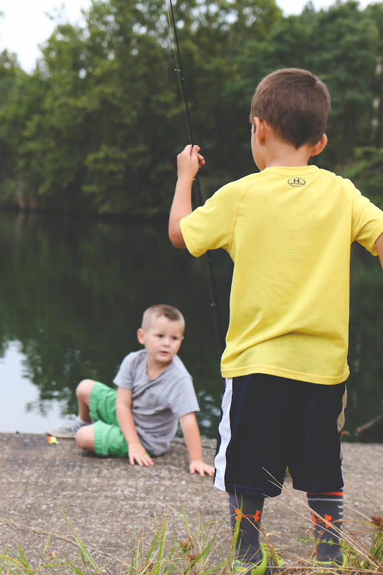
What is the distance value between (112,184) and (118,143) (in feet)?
8.45

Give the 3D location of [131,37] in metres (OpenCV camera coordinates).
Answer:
(-3.36, -14.03, 35.91)

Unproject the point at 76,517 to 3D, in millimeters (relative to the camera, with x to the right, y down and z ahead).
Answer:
(-506, 1015, 2824)

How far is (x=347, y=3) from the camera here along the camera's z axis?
95.1ft

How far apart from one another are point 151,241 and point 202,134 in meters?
12.6

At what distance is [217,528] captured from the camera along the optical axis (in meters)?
2.71

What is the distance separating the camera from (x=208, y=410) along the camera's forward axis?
6.03 metres

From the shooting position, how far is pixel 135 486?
10.6ft

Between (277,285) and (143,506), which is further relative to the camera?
(143,506)

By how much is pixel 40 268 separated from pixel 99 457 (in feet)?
43.3

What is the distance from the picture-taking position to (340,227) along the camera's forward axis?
2051mm

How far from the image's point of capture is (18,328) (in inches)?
365

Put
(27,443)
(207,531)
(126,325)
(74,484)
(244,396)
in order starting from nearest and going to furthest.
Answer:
(244,396), (207,531), (74,484), (27,443), (126,325)

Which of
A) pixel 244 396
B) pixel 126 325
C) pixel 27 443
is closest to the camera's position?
pixel 244 396

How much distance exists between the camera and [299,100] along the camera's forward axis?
2006mm

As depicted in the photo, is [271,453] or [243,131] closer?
[271,453]

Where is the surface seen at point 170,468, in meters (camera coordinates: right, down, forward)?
(-0.12, 1.01, 3.58)

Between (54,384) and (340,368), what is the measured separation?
17.0 ft

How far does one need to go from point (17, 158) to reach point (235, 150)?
76.8ft

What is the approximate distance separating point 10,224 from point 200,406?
30.1 meters

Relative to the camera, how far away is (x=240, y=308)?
82.5 inches

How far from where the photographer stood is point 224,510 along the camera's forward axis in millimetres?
3004

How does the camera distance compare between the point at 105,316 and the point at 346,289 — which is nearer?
the point at 346,289
